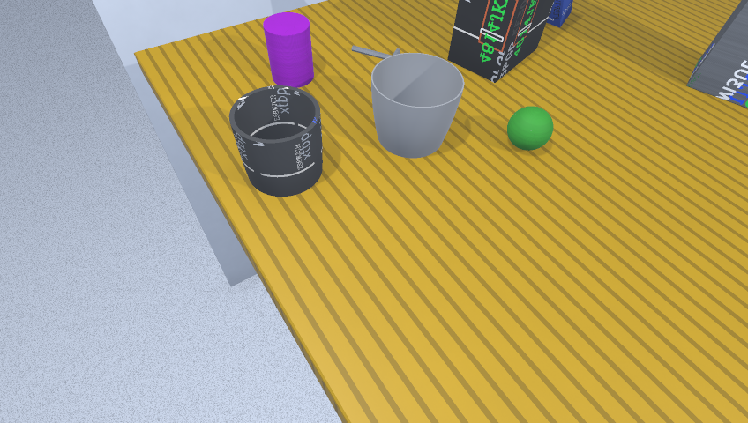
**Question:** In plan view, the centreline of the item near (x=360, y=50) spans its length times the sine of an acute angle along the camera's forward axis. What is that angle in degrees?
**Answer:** 22 degrees

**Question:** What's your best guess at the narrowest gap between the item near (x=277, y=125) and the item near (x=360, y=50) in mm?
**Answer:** 163 millimetres

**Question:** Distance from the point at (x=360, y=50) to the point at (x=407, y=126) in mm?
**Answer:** 184 millimetres

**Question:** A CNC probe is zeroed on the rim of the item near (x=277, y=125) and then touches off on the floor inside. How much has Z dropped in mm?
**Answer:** 54 millimetres

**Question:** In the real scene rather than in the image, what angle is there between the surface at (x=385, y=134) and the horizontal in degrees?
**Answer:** 81 degrees

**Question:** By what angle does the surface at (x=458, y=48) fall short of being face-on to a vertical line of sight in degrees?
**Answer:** 90 degrees

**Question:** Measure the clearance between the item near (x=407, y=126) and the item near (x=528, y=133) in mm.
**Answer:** 52 millimetres

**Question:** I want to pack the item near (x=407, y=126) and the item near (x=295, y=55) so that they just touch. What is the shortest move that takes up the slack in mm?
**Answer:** 90 millimetres

